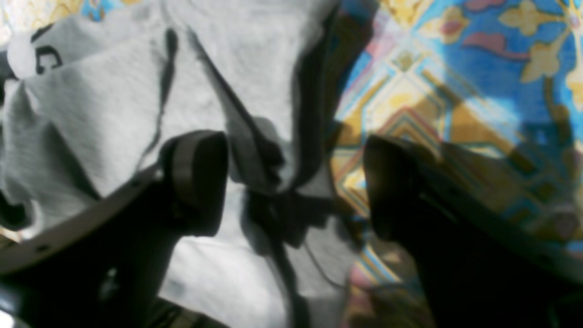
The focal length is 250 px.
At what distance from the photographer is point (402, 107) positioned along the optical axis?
0.10 m

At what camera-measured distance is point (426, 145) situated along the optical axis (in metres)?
0.10

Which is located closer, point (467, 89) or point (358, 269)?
point (467, 89)

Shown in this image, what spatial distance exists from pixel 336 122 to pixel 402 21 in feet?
0.15

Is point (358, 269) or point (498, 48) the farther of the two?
point (358, 269)

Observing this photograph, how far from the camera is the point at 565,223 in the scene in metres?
0.09

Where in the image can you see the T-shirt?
[113, 109]

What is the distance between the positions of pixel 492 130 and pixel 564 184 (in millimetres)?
31

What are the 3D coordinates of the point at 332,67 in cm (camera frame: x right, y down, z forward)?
(1.8, -4.2, 10.7)

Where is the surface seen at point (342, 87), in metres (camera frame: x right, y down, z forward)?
(0.022, -0.033, 0.108)

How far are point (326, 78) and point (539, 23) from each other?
72mm

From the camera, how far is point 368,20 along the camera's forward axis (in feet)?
0.32

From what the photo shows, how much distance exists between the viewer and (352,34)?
10.1 centimetres

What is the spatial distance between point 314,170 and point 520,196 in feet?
0.27

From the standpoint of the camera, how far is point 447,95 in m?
0.09

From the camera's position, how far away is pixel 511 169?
0.09 m

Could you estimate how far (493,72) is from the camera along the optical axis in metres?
0.09
